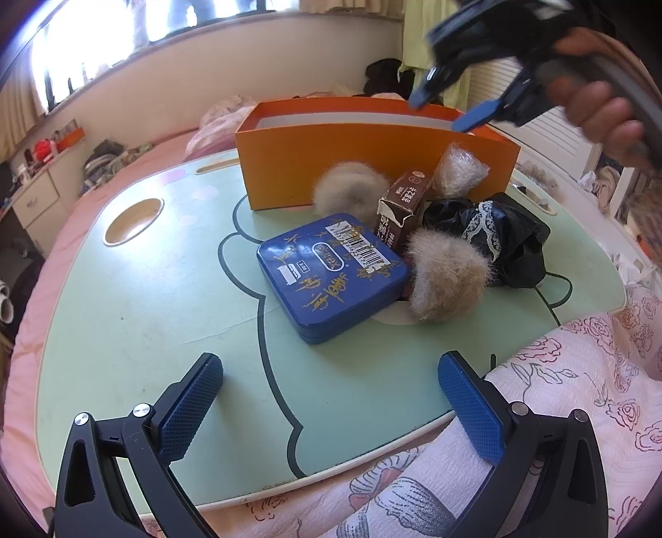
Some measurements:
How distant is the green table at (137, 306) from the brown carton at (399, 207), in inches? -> ~6.4 inches
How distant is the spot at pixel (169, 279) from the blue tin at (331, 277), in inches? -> ~4.2 inches
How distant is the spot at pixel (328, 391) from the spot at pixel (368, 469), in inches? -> ~1.5 inches
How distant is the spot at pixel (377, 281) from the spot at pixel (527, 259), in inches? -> ~3.4 inches
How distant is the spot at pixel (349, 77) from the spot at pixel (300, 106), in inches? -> ~40.4 inches
